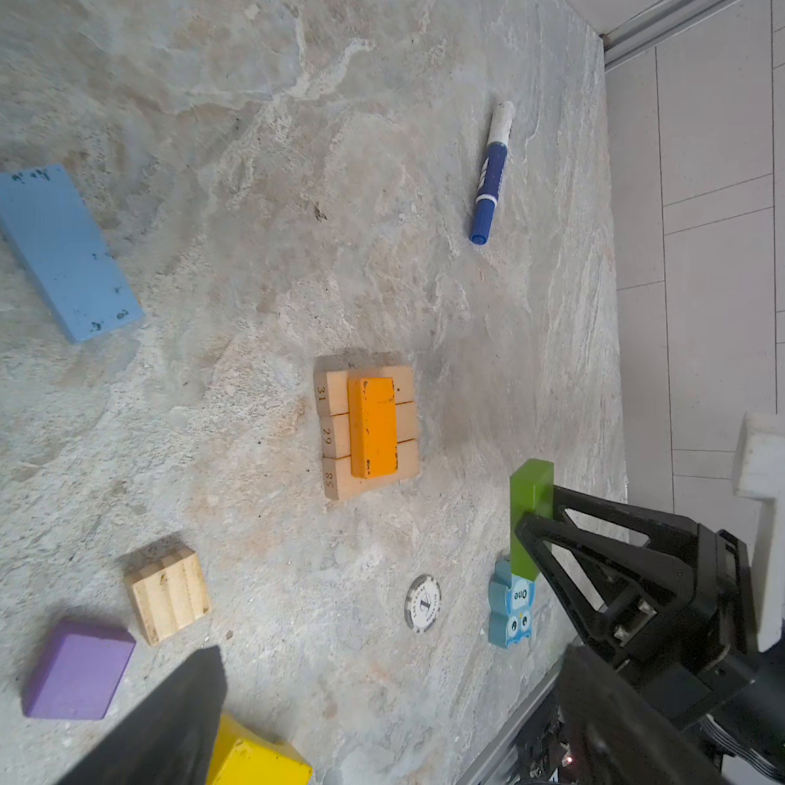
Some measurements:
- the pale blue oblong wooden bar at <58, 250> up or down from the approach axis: up
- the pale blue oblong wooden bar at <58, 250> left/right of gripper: left
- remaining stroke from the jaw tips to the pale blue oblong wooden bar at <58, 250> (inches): 4.9
